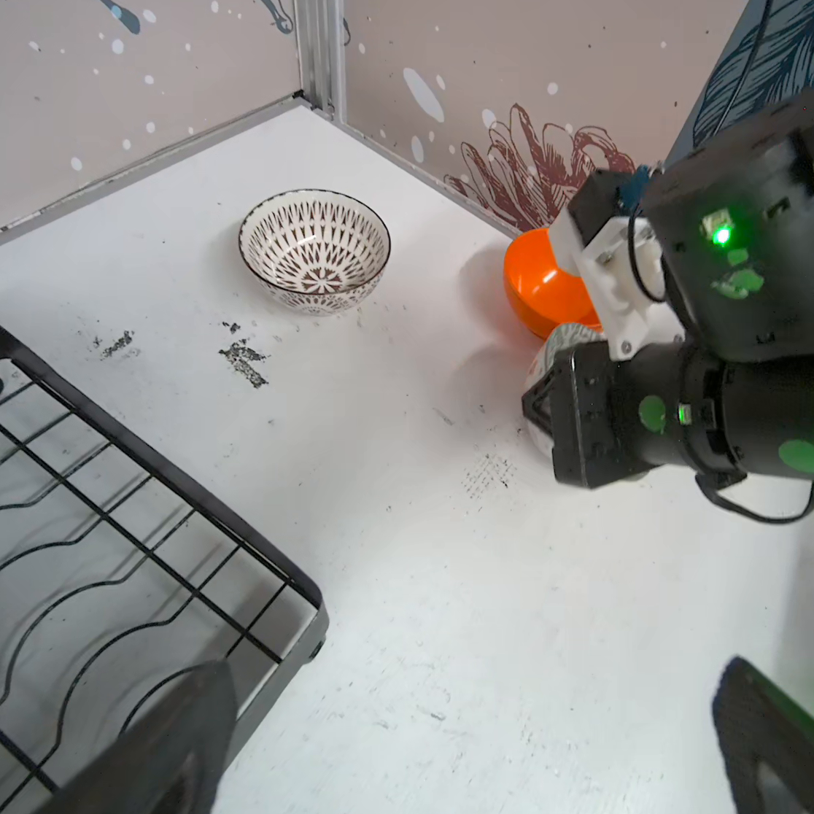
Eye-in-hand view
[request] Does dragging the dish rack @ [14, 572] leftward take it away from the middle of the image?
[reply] Yes.
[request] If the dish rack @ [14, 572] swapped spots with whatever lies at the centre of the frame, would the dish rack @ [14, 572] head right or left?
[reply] Right.
